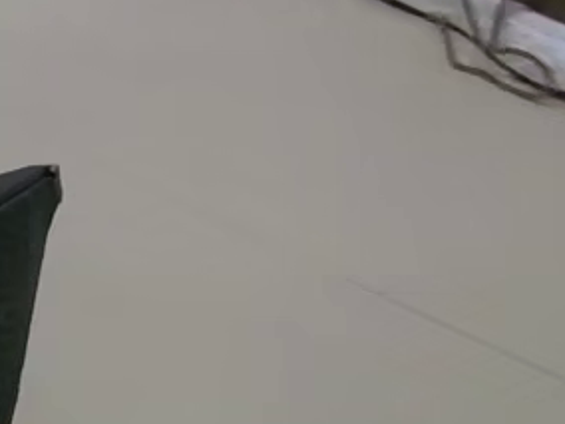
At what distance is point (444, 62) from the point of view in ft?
1.516

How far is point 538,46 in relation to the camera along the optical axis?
45.8 cm

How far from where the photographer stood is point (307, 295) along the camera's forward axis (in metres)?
0.295

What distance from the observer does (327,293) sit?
0.298 metres

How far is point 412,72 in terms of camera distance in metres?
0.449
